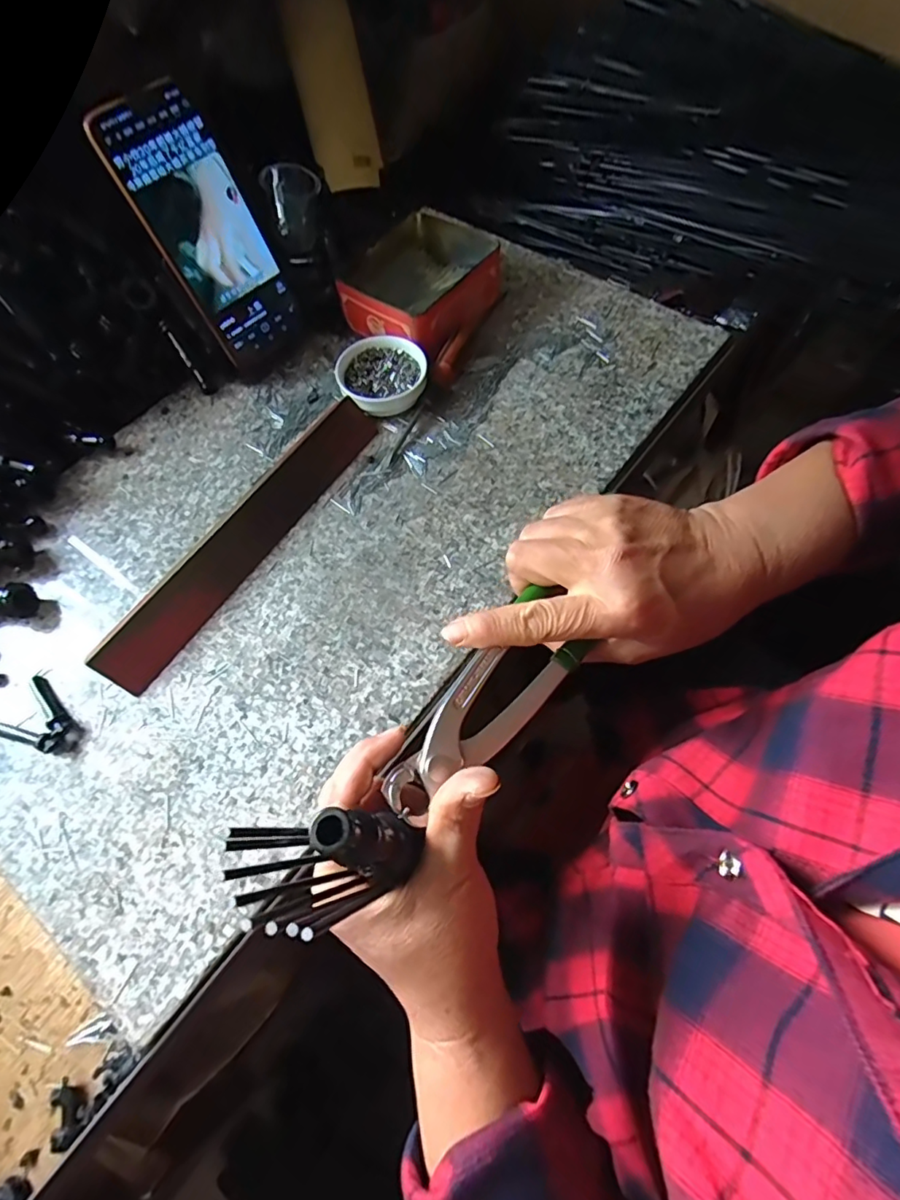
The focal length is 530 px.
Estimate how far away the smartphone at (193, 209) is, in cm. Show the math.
Opposite edges: (124, 96), (285, 350)
Physical size across the line of sight: about 22.3 cm
Size in the image = sqrt((285 - 124)^2 + (350 - 96)^2) = 301 px
Distance = focal length * physical size / size in the image = 530 * 22.3 / 301 = 39.3 cm
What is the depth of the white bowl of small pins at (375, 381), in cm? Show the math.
Opposite edges: (334, 375), (428, 375)
Physical size across the line of sight: about 7.7 cm
Size in the image = 428 - 334 = 94 px
Distance = focal length * physical size / size in the image = 530 * 7.7 / 94 = 43.4 cm
